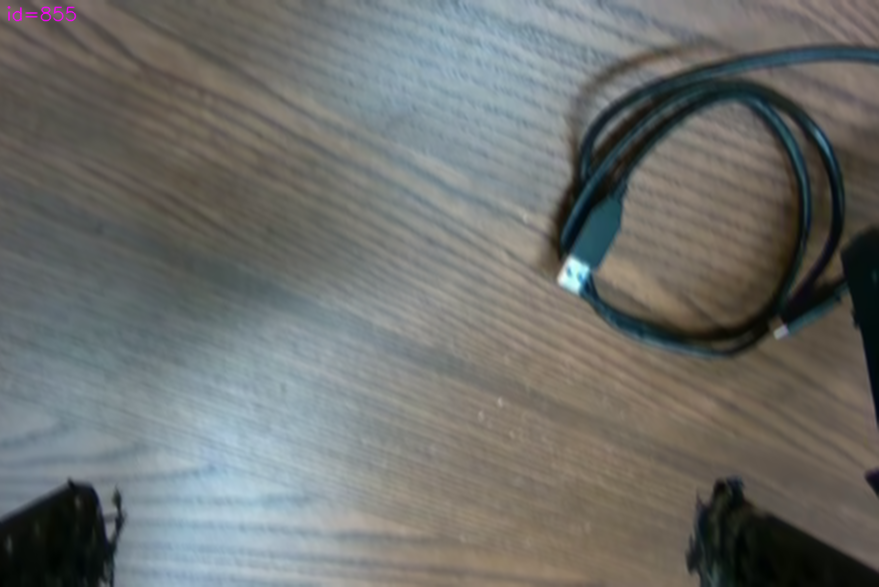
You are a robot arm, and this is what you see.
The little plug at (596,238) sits 0.186 meters from the gripper's fingertips.
